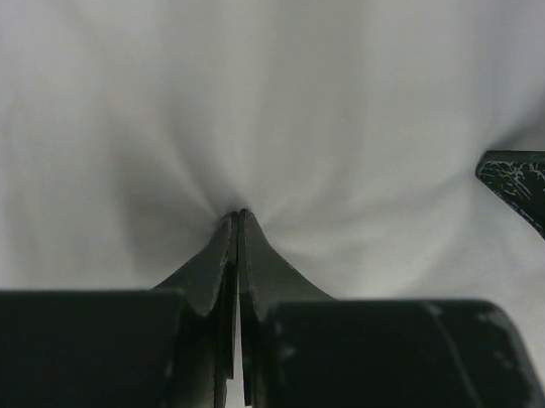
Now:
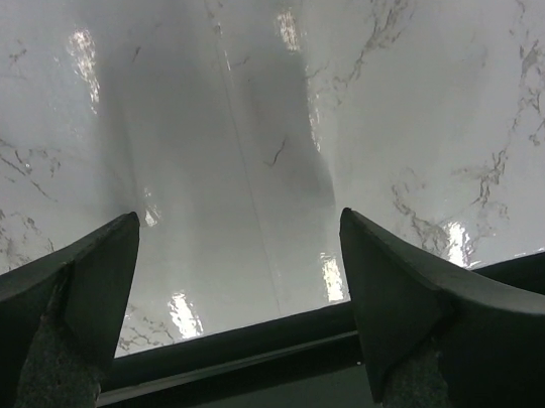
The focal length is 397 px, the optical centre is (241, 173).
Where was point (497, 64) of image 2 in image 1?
out of view
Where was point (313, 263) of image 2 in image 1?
out of view
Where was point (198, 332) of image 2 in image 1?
out of view
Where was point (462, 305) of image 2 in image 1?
on the gripper
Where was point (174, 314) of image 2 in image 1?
out of view
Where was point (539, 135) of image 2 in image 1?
out of view
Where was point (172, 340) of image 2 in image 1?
out of view
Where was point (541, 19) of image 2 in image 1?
out of view
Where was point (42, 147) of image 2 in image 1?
out of view
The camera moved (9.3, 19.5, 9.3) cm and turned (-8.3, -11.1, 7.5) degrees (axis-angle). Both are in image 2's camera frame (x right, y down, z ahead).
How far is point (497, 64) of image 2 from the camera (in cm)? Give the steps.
Same point in image 1: out of view, so can't triangulate
Depth by eye ~ 14.5 cm
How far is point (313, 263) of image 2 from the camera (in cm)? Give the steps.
Same point in image 1: out of view, so can't triangulate
Depth by eye ~ 17.0 cm
